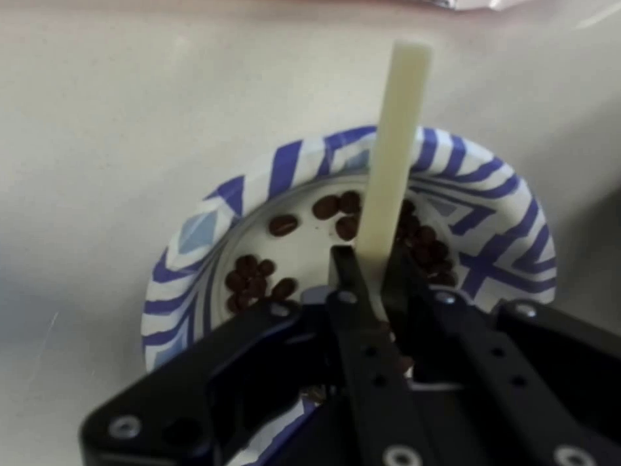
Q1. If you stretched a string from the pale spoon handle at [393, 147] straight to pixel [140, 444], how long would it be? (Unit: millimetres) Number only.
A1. 98

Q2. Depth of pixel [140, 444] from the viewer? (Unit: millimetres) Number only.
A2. 78

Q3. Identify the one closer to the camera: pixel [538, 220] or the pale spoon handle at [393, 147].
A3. pale spoon handle at [393, 147]

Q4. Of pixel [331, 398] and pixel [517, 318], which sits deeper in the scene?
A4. pixel [517, 318]

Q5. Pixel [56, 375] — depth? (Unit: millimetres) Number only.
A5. 194

